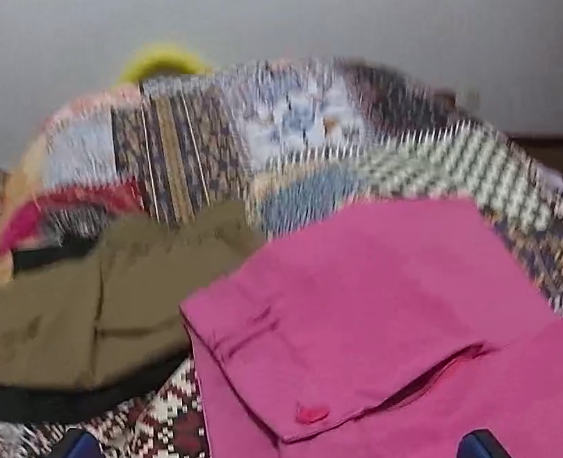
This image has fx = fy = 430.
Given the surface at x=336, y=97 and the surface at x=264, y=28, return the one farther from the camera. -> The surface at x=264, y=28
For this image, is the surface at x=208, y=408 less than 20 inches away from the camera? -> Yep
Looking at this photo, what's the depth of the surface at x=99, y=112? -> 26 inches
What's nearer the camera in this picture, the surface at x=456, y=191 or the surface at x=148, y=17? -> The surface at x=456, y=191
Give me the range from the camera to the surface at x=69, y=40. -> 48 inches
